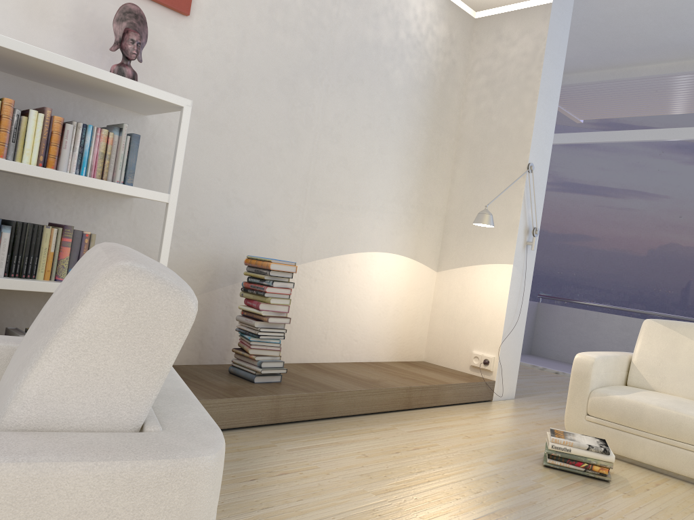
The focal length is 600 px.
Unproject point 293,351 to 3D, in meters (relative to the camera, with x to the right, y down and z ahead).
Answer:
(-0.37, 0.63, 4.13)

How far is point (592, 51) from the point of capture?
6515mm

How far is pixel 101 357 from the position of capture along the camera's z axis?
0.93 m

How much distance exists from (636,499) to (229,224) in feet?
8.56

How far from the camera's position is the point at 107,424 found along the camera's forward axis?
3.08 ft

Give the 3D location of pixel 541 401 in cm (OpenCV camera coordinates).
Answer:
(163, 119, 503)

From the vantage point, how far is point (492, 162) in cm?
495

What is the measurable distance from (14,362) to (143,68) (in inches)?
97.2

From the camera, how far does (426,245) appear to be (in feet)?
16.6

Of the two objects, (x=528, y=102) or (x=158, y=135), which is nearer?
(x=158, y=135)

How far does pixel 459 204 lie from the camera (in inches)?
202

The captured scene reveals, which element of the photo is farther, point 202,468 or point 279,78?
point 279,78

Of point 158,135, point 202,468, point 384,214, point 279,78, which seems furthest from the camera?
point 384,214

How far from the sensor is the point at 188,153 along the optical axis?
3408 mm

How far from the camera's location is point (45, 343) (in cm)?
92

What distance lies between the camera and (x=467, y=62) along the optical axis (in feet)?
17.1

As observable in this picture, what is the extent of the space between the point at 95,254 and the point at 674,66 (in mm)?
7026

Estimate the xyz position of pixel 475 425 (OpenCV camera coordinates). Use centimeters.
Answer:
(82, 105, 382)

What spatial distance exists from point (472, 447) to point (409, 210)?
6.95 feet

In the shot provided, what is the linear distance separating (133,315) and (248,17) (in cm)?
308

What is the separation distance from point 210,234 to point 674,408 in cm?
281

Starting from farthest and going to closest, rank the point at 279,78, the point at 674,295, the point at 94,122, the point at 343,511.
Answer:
the point at 674,295 → the point at 279,78 → the point at 94,122 → the point at 343,511

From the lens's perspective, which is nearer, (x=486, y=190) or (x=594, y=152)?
(x=486, y=190)
